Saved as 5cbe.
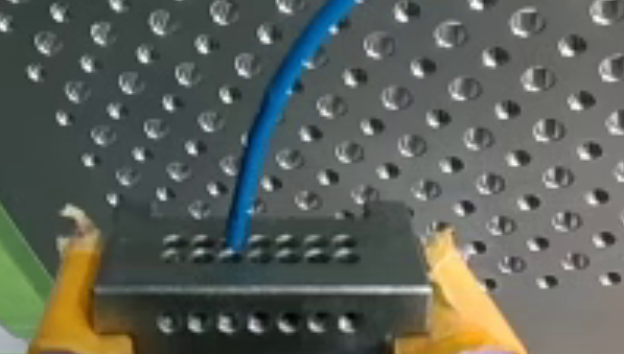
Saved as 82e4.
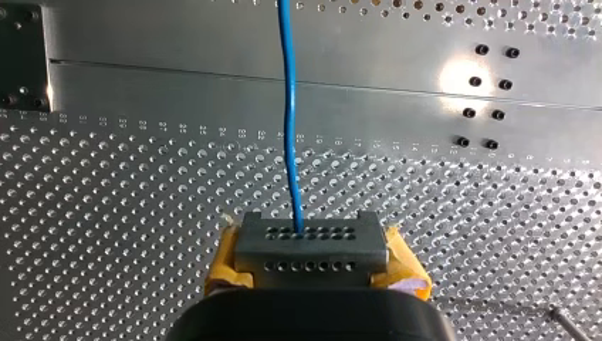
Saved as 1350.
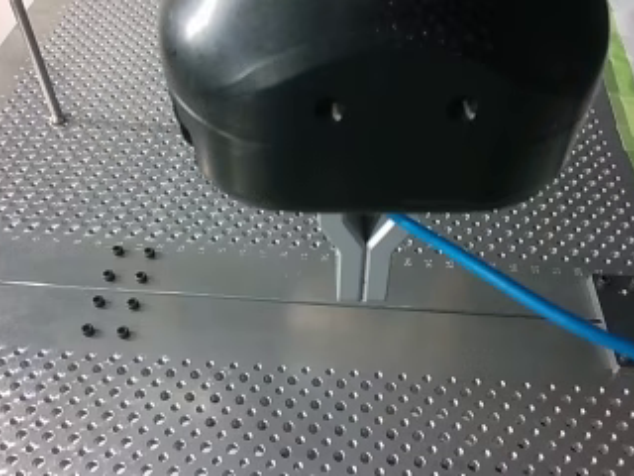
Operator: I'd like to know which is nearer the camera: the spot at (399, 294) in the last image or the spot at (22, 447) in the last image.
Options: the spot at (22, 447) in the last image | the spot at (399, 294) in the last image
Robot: the spot at (22, 447) in the last image
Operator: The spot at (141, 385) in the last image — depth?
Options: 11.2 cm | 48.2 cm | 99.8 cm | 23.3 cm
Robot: 48.2 cm
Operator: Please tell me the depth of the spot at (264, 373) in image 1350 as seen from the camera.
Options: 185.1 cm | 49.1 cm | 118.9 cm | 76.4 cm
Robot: 49.1 cm
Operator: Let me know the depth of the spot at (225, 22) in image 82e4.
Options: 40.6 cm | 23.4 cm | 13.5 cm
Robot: 40.6 cm
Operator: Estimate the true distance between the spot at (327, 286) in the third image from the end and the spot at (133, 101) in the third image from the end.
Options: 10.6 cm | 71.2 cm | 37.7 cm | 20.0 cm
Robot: 20.0 cm
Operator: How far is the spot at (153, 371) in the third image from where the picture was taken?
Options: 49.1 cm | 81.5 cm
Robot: 49.1 cm
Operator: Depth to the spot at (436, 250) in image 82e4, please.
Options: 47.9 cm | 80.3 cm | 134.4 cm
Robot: 47.9 cm
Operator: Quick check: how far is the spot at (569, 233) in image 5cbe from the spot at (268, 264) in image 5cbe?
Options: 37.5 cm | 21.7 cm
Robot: 21.7 cm
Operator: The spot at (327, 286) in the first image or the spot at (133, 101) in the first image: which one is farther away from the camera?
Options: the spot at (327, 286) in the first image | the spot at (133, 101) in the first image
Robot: the spot at (133, 101) in the first image
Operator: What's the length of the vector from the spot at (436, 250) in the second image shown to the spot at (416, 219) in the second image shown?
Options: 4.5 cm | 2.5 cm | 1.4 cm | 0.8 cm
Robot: 4.5 cm
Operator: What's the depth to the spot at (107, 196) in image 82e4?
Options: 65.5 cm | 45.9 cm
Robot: 45.9 cm
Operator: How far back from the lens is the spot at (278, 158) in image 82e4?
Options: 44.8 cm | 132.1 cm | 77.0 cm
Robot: 44.8 cm
